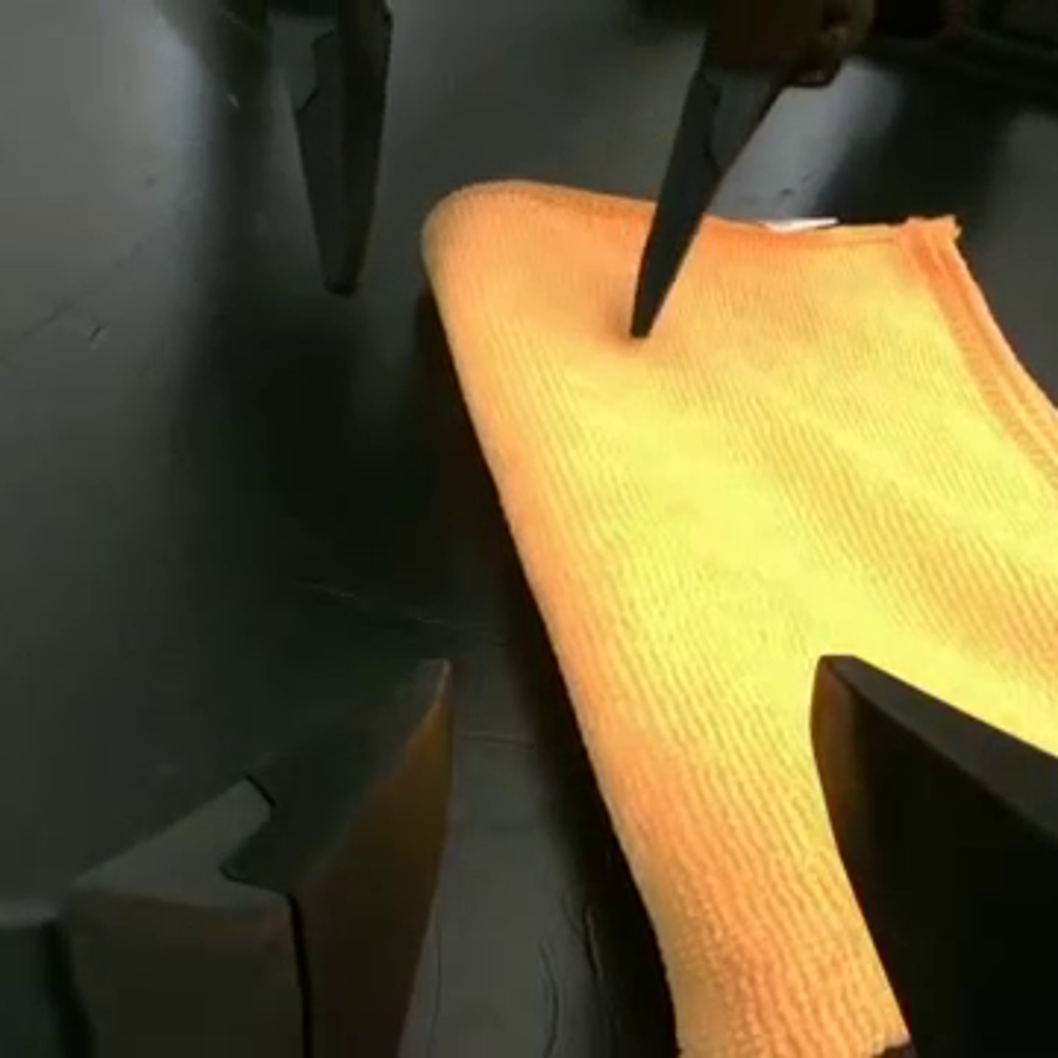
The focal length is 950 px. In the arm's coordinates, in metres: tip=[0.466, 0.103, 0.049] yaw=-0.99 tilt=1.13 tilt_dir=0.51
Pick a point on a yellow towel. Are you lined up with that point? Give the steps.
Yellow towel: at (800, 480)
Where the gripper would land if lowered vertically: (560, 882)
Offset right in the picture: about 0.050 m
Offset up in the picture: about 0.086 m
Picture right, in the arm's axes = (cos(yaw), sin(yaw)) = (cos(-0.99), sin(-0.99)) = (0.549, -0.836)
Picture up, in the arm's axes = (-sin(yaw), cos(yaw)) = (0.836, 0.549)
Move = offset right * picture right + offset up * picture up = 0.050 * (0.549, -0.836) + 0.086 * (0.836, 0.549) = (0.099, 0.005) m
Goal = tip + move = (0.466, 0.103) + (0.099, 0.005) = (0.565, 0.108) m
Length of the move = sqrt(0.099^2 + 0.005^2) = 0.099 m
Lined up (within 0.02 m)? 0.099 >= 0.02, so no
